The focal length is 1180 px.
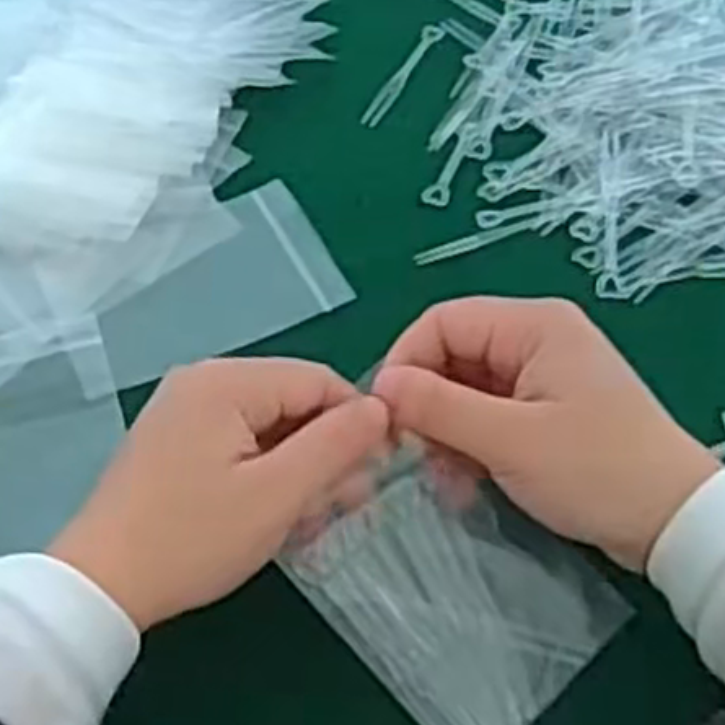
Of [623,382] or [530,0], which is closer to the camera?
[623,382]

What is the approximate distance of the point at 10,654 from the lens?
33.6 cm

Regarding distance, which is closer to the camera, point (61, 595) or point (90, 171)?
point (61, 595)

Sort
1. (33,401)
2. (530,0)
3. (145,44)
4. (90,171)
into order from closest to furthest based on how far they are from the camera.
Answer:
(33,401) < (90,171) < (145,44) < (530,0)

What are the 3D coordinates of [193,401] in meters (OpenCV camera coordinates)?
(-0.055, 0.013, 0.381)

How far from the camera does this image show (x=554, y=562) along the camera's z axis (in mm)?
411

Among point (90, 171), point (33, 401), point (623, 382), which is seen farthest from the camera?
point (90, 171)

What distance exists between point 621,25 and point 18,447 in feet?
1.20

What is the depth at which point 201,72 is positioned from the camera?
560mm

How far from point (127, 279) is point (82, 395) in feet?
0.20

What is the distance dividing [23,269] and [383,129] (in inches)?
7.39

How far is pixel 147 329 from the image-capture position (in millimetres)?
493

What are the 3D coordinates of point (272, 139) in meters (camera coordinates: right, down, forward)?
(-0.043, -0.108, 0.563)

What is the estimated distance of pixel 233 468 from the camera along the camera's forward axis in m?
0.37

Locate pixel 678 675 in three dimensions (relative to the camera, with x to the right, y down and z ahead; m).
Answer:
(0.098, 0.098, 0.394)

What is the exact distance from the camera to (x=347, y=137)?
22.39 inches

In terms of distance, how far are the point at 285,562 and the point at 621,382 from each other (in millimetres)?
124

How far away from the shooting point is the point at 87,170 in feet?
1.71

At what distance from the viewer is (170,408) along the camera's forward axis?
383 mm

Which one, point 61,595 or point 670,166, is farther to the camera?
point 670,166

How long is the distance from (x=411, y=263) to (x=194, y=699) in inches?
8.29

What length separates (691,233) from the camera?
0.53m

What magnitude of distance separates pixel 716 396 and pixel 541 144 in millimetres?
151
